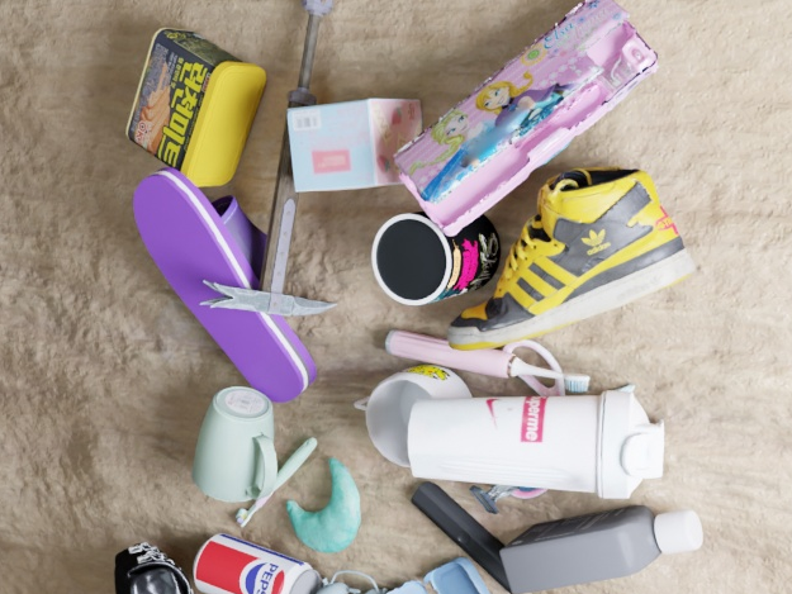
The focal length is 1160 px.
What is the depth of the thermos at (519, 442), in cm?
102.6
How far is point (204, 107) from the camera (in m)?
1.155
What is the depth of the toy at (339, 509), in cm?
124.3
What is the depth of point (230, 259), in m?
1.167
